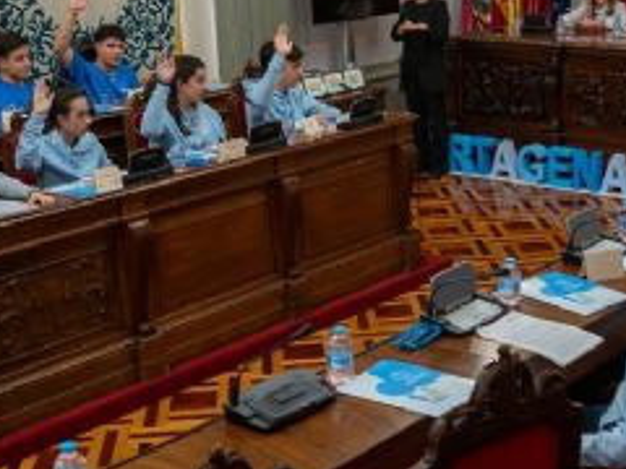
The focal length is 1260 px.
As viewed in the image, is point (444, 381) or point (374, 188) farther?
point (374, 188)

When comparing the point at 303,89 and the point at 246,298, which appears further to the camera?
the point at 303,89

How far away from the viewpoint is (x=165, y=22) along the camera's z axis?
834cm

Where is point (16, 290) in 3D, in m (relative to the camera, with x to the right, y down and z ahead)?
(-1.08, 0.21, 4.76)

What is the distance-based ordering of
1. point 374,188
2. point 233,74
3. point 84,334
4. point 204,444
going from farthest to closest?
1. point 233,74
2. point 374,188
3. point 84,334
4. point 204,444

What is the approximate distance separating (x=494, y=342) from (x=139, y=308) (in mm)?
2053

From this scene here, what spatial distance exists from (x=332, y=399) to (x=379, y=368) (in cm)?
24

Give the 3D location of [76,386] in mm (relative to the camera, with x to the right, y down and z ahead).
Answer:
(-907, 591, 4995)

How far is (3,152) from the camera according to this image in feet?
19.0

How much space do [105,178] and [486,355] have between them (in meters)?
2.16

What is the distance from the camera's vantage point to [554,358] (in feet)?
11.2

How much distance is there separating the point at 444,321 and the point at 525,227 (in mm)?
3685

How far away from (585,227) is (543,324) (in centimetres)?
75

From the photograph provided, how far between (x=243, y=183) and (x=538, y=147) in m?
3.32

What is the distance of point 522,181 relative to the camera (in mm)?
8311

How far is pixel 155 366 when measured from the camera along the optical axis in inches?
208

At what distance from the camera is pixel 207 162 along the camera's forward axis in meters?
5.50

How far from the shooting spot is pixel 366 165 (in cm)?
618

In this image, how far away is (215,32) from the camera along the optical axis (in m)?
8.45

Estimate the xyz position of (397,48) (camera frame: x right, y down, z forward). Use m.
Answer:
(0.67, -1.46, 9.79)

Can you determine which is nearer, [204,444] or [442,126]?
[204,444]

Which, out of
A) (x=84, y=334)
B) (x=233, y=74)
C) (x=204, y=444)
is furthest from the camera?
(x=233, y=74)

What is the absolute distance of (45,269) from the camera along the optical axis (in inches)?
190
